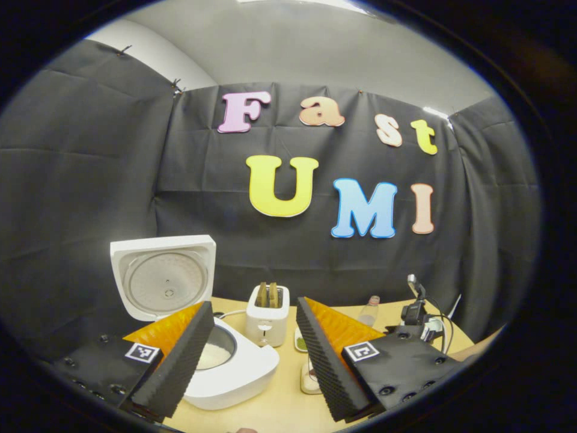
depth of pixel (408, 185) -> approximately 0.960 m
Figure out whether pixel (253, 316) or pixel (154, 334) is nearer the camera. -> pixel (154, 334)
I want to know how far pixel (353, 254) is from the camera. -> approximately 0.965 m
Find the distance between pixel (314, 108) and the camera. -> approximately 0.974 m
depth of pixel (154, 190) -> approximately 0.881 m
From the camera's point of view, is pixel (285, 147) more than 1.5 m away? -> nope
